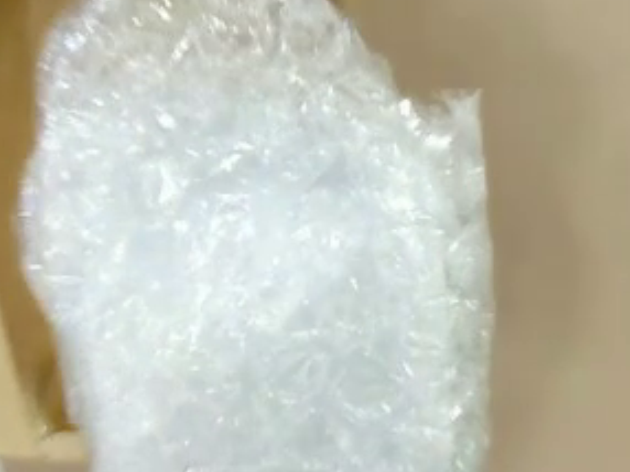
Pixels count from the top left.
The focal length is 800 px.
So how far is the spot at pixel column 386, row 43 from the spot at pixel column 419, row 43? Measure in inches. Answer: 0.7 in
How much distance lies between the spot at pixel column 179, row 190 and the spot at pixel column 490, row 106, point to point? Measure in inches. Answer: 12.6 in
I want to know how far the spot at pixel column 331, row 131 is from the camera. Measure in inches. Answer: 3.6 in
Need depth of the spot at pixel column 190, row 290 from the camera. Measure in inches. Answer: 3.7 in
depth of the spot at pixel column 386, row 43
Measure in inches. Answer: 15.4 in
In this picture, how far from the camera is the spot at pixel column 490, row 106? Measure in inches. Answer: 15.3 in
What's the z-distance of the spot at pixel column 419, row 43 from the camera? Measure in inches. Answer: 15.3 in
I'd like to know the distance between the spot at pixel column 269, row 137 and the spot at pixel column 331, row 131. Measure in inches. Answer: 0.3 in
